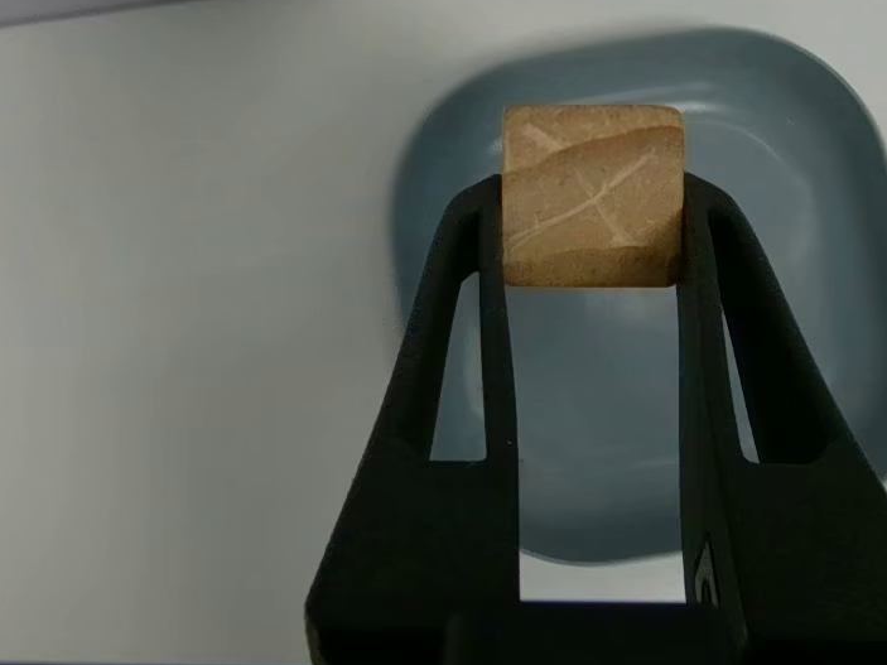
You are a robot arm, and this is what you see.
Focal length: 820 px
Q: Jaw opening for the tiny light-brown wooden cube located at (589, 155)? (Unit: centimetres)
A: 2.4 cm
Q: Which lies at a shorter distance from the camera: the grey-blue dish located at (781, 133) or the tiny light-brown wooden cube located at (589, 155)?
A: The tiny light-brown wooden cube
